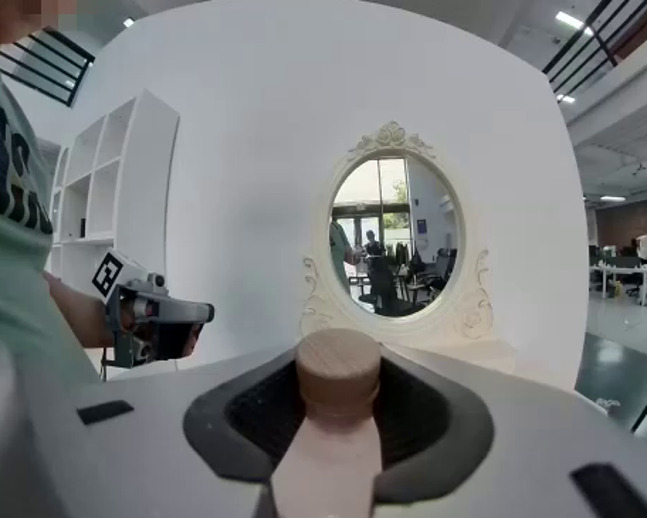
* **distance from camera to the spot at pixel (502,332):** 23.8 in.
* **estimated 3D distance, the spot at pixel (502,332) to the spot at pixel (298,236):** 31.8 in.
* **the spot at pixel (352,312) depth from viewpoint:** 27.9 in.
* **the spot at pixel (402,212) depth from viewpoint:** 27.6 in.
* **the spot at pixel (295,73) z distance from camera:** 28.3 in.
* **the spot at pixel (334,56) depth:** 26.9 in.
* **the spot at pixel (298,236) observed depth:** 29.0 in.
